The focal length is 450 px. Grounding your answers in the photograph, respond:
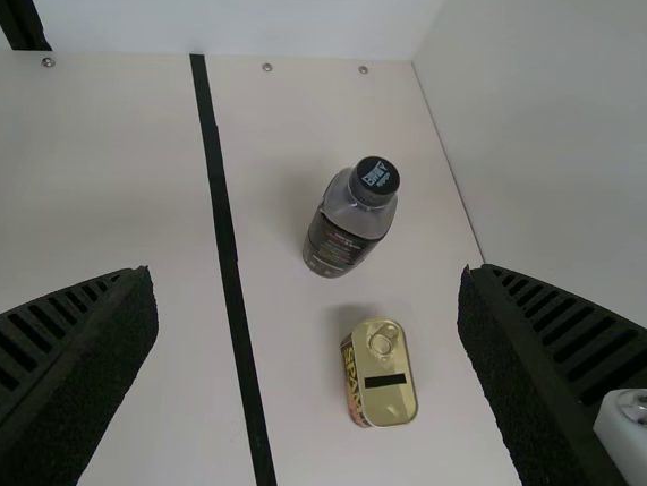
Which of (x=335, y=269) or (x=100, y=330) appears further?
(x=335, y=269)

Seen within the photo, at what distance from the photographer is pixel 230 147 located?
536 millimetres

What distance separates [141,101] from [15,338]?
1.682 feet

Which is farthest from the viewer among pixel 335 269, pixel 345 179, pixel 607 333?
pixel 335 269

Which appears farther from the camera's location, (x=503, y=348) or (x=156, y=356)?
(x=156, y=356)

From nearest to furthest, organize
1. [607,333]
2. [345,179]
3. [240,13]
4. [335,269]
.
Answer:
1. [607,333]
2. [345,179]
3. [335,269]
4. [240,13]

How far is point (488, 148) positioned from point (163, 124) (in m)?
0.39

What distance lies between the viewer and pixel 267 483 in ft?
1.31

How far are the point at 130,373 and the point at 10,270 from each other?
40.8 cm

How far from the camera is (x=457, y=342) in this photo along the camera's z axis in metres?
0.50

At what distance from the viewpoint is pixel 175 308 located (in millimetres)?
444

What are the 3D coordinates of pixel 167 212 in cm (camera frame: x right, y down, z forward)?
(-16.8, -3.3, 48.4)

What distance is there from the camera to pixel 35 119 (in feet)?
1.62

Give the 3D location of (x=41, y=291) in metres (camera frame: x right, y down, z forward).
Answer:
(-0.265, 0.046, 0.423)

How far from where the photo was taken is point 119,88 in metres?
0.53

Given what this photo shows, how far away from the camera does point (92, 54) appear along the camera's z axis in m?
0.55

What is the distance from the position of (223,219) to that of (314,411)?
0.23 m

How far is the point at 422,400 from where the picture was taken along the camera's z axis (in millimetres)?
465

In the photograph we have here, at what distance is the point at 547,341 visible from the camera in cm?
8.2

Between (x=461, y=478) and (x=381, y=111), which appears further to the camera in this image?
(x=381, y=111)

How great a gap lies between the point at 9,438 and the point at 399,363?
1.294 feet

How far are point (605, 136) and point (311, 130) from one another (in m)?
0.33

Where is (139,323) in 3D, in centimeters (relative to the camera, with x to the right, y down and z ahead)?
(-4.4, 1.9, 10.8)
